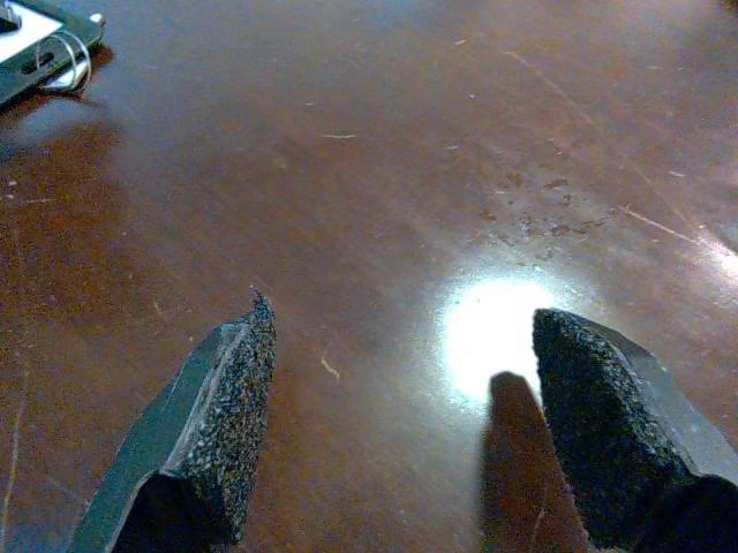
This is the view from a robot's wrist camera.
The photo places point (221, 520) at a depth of 8.5 centimetres.
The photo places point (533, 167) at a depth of 16.2 centimetres.
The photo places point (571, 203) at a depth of 15.3 centimetres.
